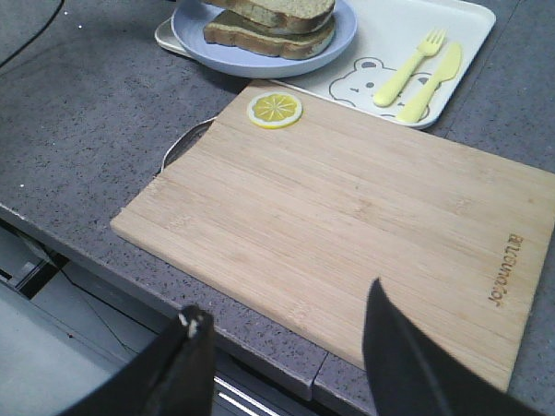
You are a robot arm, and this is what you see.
Taken left-right from the claw, the board at (x=354, y=212) is located 0.062 meters to the right.
For the fingertips to be even with the board at (x=354, y=212), the arm must advance 0.267 meters.
